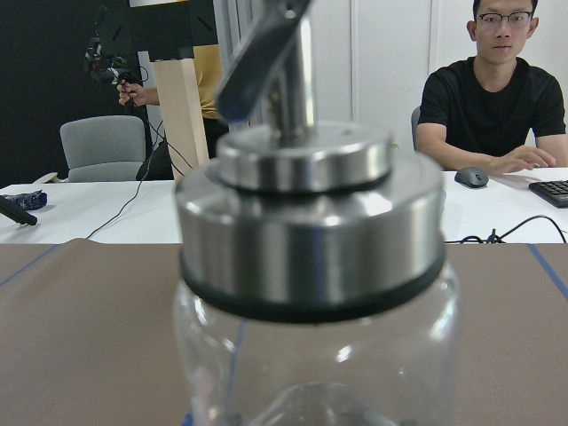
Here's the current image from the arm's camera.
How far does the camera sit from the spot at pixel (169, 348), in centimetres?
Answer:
It's about 46.5 centimetres away.
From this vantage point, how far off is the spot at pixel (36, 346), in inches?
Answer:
The spot at pixel (36, 346) sits about 19.3 inches away.
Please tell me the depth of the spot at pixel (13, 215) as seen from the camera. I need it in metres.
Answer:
1.101 metres, roughly.
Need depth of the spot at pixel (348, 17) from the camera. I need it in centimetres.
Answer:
The spot at pixel (348, 17) sits about 223.3 centimetres away.
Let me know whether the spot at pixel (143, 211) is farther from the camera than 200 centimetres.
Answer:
no
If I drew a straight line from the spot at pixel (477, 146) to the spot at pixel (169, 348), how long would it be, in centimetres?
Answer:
About 126.4 centimetres.
